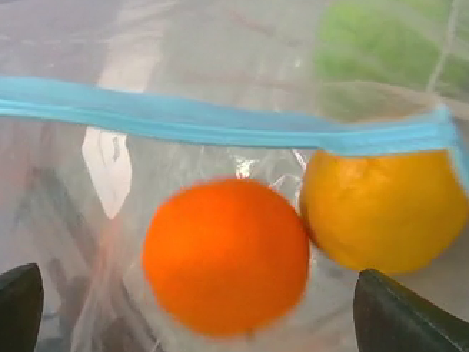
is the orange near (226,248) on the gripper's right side yes
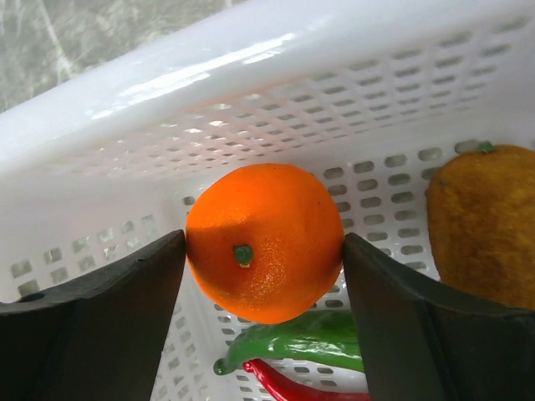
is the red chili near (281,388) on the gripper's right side yes
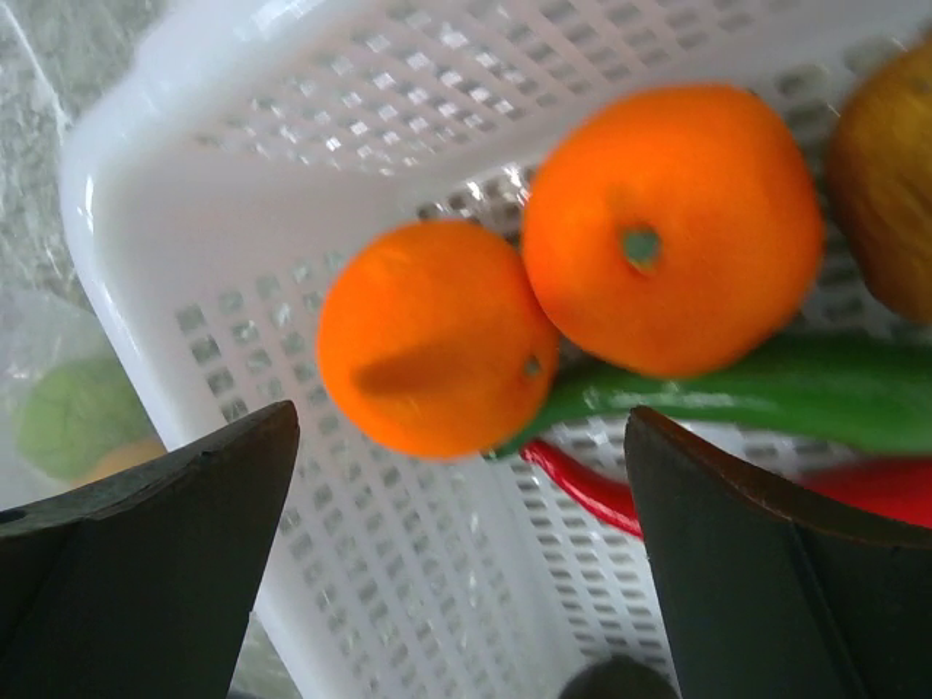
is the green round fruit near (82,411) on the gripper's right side no
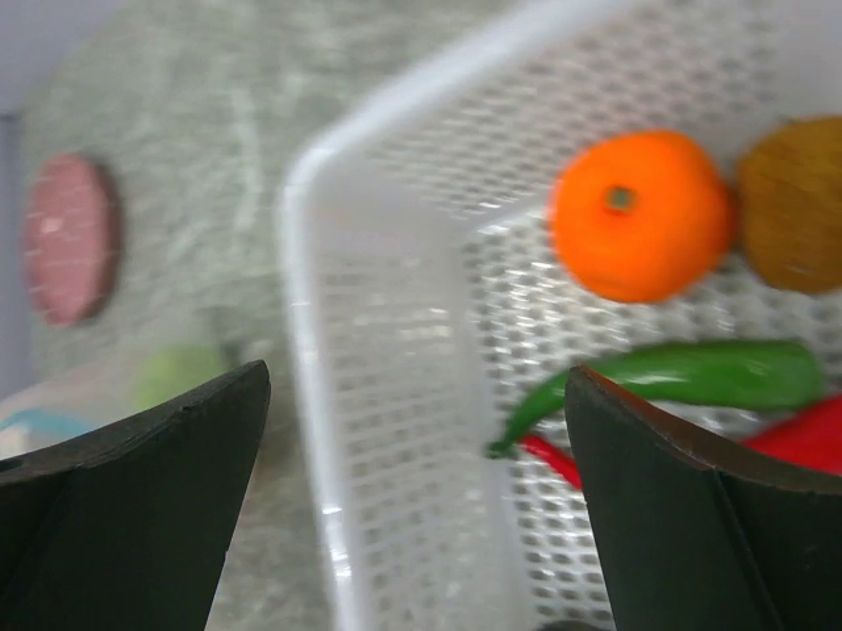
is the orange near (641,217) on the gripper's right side yes
